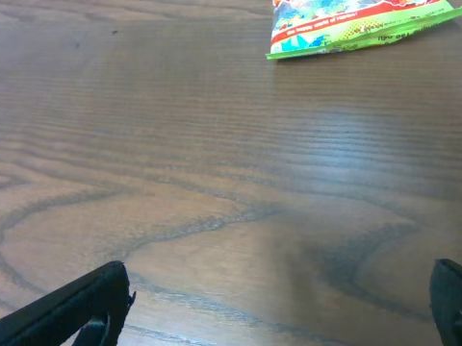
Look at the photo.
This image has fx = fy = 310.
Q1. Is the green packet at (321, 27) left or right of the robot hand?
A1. Right

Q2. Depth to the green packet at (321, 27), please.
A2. Roughly 23.2 centimetres

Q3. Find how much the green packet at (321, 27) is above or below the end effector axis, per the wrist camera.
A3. Up 7.3 centimetres

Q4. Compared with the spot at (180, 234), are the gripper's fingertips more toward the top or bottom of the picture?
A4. Bottom

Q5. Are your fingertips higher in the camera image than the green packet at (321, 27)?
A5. No

